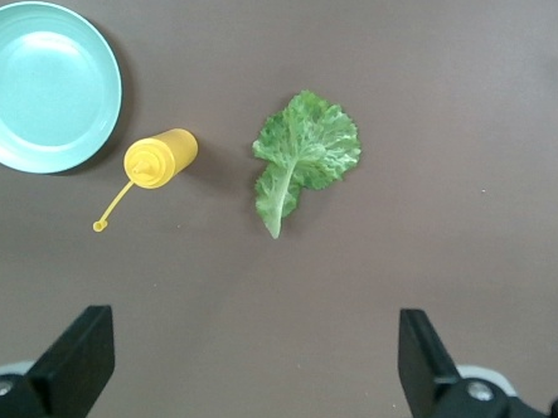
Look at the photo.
<question>Question for the scene: gripper goes 8.5 inches ahead in its facing direction — is the yellow squeeze bottle still beyond it? Return a boolean.</question>
<answer>True</answer>
<question>Question for the scene: gripper goes 10 inches ahead in its facing direction — is the green lettuce leaf still beyond it? Return a boolean.</question>
<answer>True</answer>
<question>Is the yellow squeeze bottle left or right of the robot hand?</question>
<answer>left</answer>
<question>Relative to the hand, does the green lettuce leaf fall on the left or right?</question>
<answer>right</answer>
